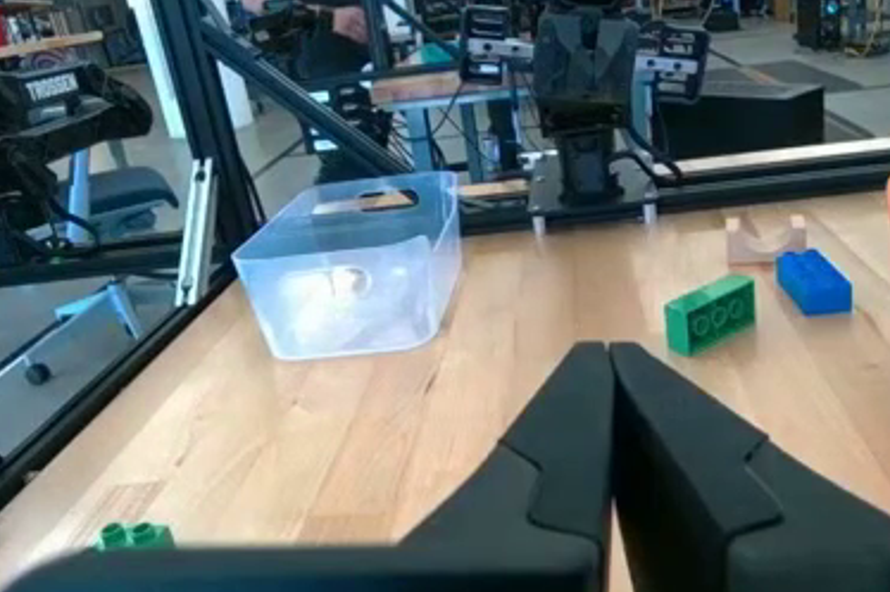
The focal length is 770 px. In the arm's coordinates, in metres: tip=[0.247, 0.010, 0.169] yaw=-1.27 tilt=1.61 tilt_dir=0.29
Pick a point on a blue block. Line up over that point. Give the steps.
Blue block: pixel (812, 279)
Going straight down, the gripper lands: below the picture
Offset right in the picture ≈ 0.156 m
Offset up in the picture ≈ 0.392 m
Picture right, in the arm's axes = (cos(yaw), sin(yaw)) = (cos(-1.27), sin(-1.27)) = (0.296, -0.955)
Picture up, in the arm's axes = (-sin(yaw), cos(yaw)) = (0.955, 0.296)
Move = offset right × picture right + offset up × picture up = 0.156 × (0.296, -0.955) + 0.392 × (0.955, 0.296) = (0.421, -0.033) m
New position = tip + move = (0.247, 0.010) + (0.421, -0.033) = (0.668, -0.023) m
Distance to move = √(0.421² + (-0.033)²) = 0.422 m
Lined up before moving (within 0.02 m)? 0.422 ≥ 0.02, so no
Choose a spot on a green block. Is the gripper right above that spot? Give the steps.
Green block: pixel (712, 312)
Going straight down, the gripper lands: below the picture
Offset right in the picture ≈ 0.079 m
Offset up in the picture ≈ 0.351 m
Picture right, in the arm's axes = (cos(yaw), sin(yaw)) = (cos(-1.27), sin(-1.27)) = (0.296, -0.955)
Picture up, in the arm's axes = (-sin(yaw), cos(yaw)) = (0.955, 0.296)
Move = offset right × picture right + offset up × picture up = 0.079 × (0.296, -0.955) + 0.351 × (0.955, 0.296) = (0.359, 0.028) m
New position = tip + move = (0.247, 0.010) + (0.359, 0.028) = (0.606, 0.038) m
Distance to move = √(0.359² + 0.028²) = 0.360 m
Lined up (within 0.02 m)? 0.360 ≥ 0.02, so no
